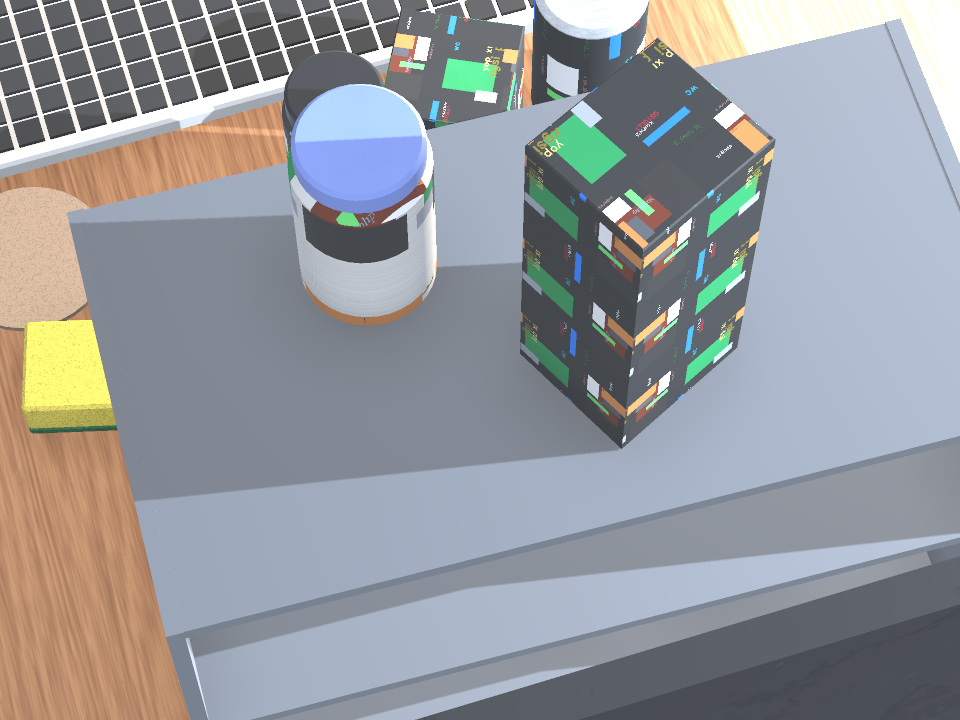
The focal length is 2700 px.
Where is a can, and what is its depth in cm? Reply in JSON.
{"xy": [582, 44], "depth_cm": 153.5}
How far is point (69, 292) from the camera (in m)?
1.585
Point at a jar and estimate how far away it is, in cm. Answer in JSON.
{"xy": [363, 204], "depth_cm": 116.6}
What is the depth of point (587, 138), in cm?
109.4
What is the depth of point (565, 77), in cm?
157.1
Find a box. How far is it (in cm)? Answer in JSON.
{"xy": [640, 239], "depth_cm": 107.3}
